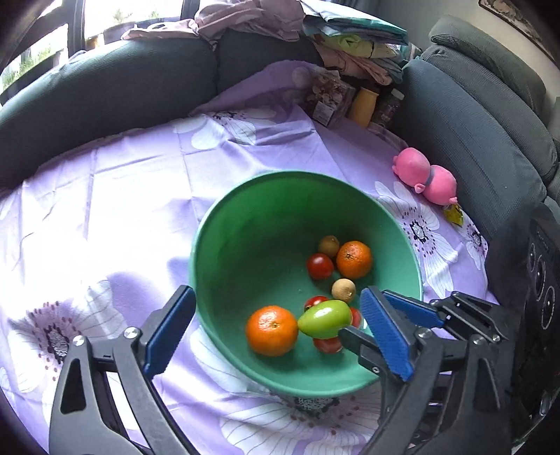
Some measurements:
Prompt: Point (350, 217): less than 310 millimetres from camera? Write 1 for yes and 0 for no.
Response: 1

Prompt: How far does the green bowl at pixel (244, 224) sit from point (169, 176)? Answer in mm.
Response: 150 millimetres

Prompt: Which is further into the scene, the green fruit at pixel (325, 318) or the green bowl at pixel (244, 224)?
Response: the green bowl

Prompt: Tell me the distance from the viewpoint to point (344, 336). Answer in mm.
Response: 126 millimetres

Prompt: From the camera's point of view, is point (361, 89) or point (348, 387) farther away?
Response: point (361, 89)

